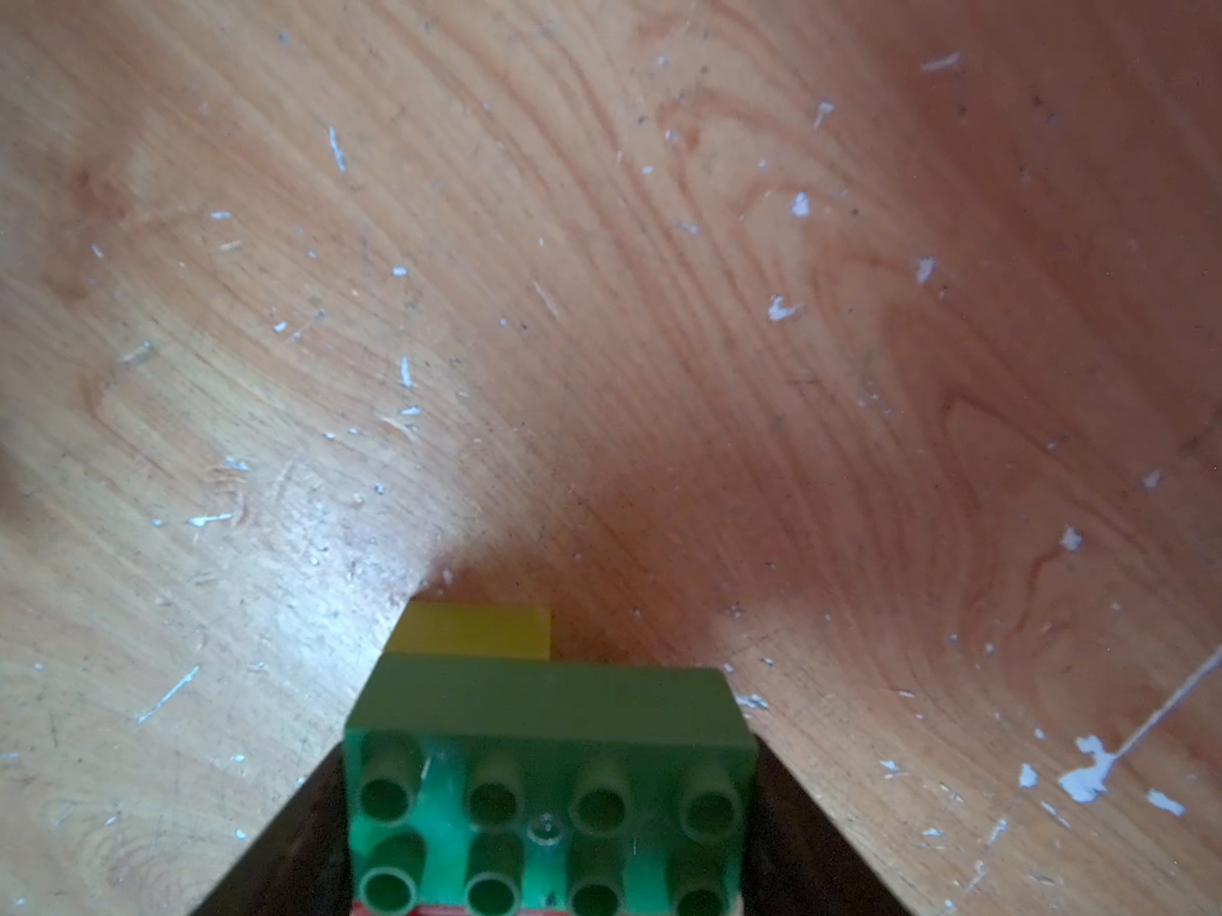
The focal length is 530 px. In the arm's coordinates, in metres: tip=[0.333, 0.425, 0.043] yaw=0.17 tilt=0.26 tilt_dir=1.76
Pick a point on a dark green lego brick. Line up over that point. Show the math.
Dark green lego brick: at (551, 786)
Spot straight below the gripper: (553, 768)
Error right in the picture: about 0.000 m
Error up in the picture: about 0.010 m (measured in the arm's xy plane; from this camera angle, the point appears below the landing spot)
Picture right, in the arm's axes = (cos(yaw), sin(yaw)) = (cos(0.17), sin(0.17)) = (0.986, 0.169)
Picture up, in the arm's axes = (-sin(yaw), cos(yaw)) = (-0.169, 0.986)
Move = error right * picture right + error up * picture up = 0.000 * (0.986, 0.169) + 0.010 * (-0.169, 0.986) = (-0.002, 0.010) m
Target = tip + move = (0.333, 0.425) + (-0.002, 0.010) = (0.331, 0.435) m
Distance to move = sqrt((-0.002)^2 + 0.010^2) = 0.010 m
Lined up before the move (within 0.02 m)? 0.010 < 0.02, so yes
